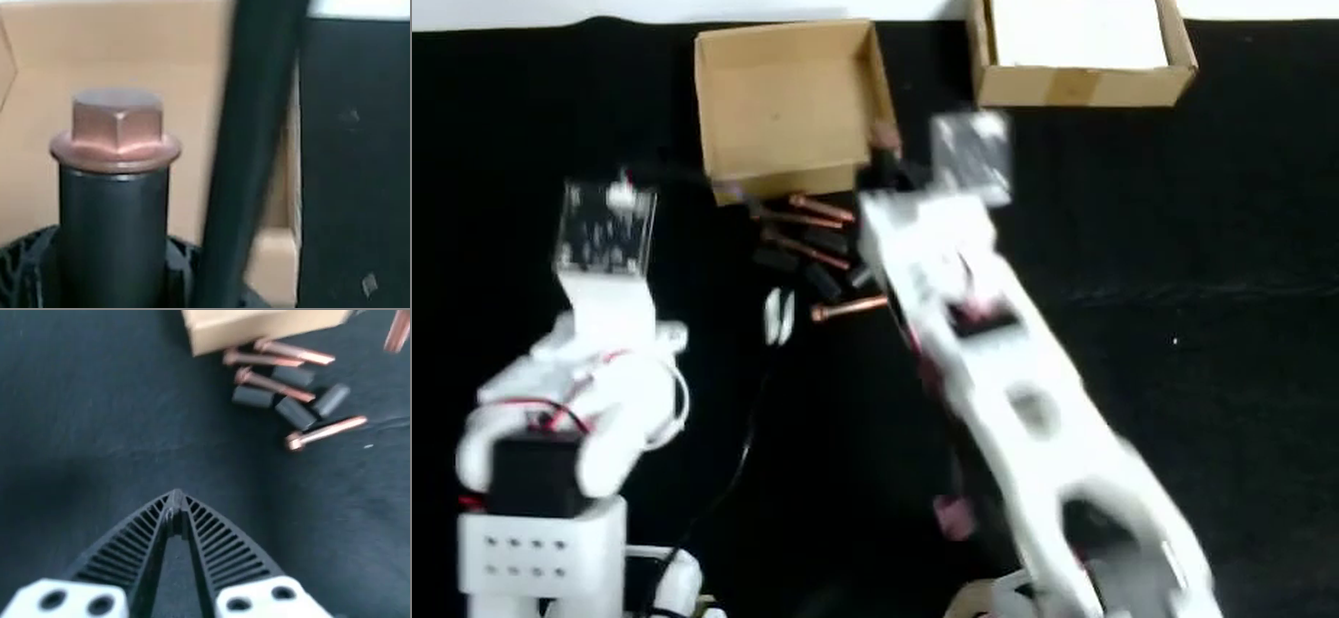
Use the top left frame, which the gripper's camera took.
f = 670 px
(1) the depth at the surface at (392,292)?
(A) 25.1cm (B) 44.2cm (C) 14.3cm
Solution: (A)
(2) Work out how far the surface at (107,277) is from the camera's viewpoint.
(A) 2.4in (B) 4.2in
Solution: (B)
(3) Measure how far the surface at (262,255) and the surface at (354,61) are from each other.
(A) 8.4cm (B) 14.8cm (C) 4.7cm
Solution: (B)
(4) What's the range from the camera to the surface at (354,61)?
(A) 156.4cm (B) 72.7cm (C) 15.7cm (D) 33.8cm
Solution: (D)
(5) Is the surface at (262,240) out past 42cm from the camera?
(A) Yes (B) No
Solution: (B)
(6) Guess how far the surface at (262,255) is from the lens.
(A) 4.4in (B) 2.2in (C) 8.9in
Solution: (C)
